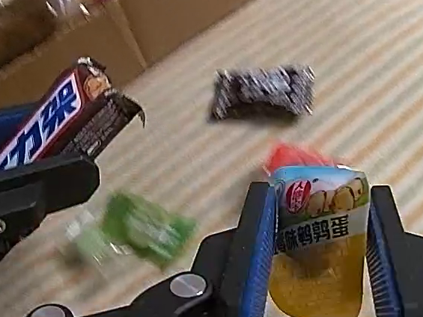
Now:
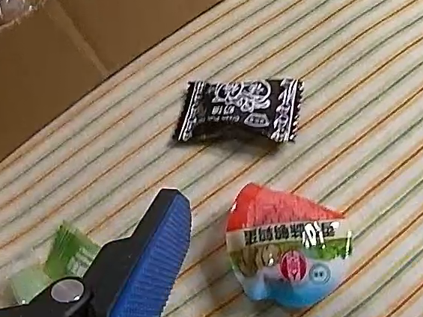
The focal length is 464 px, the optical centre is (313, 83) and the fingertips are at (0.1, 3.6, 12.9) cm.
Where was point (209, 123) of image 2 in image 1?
[241, 103]
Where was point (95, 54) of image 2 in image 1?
[139, 50]
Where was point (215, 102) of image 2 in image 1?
[245, 86]
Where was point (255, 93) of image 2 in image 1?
[277, 80]
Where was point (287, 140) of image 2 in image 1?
[305, 114]
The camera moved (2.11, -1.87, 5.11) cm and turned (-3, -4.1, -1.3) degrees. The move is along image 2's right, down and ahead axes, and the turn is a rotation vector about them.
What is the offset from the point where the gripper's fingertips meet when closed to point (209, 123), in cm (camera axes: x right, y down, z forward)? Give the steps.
In image 1: (241, 103)
Lens distortion: small
Without the rotation = (241, 103) rotated by (3, 4.1, 1.3) degrees = (275, 77)
Shift in x = 275 − 209 = 66 px
Pixels from centre = 275 − 313 = -38 px
Depth = (focal length × move right − pixels from centre × move ahead) / shift = (464 × 2.11 − (-38) × 5.11) / 66 = (979.04 − (-194.18)) / 66 = 1173.22 / 66 = 17.8 cm
Right of the camera = (x − centre x) × depth / focal length = (209 − 313) × 17.8 / 464 = -4.0 cm
Down from the camera = (y − centre y) × depth / focal length = (123 − 83) × 17.8 / 464 = 1.5 cm
Offset = (right, down, depth) − fingertips = (-4.0, 1.5, 17.8) − (0.1, 3.6, 12.9) = (-4.1, -2.1, 4.9) cm
If I closed now, would that point be between the fingertips? no
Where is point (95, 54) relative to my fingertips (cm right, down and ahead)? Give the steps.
In image 1: (139, 50)
Lens distortion: too large to triangulate
Estimated depth ≈ 18.5 cm
Right of the camera ≈ -9.4 cm
Down from the camera ≈ -1.3 cm
Offset = (right, down, depth) − fingertips = (-9.4, -1.3, 18.5) − (0.1, 3.6, 12.9) = (-9.5, -4.9, 5.6) cm
If I closed now, would that point be between the fingertips? no
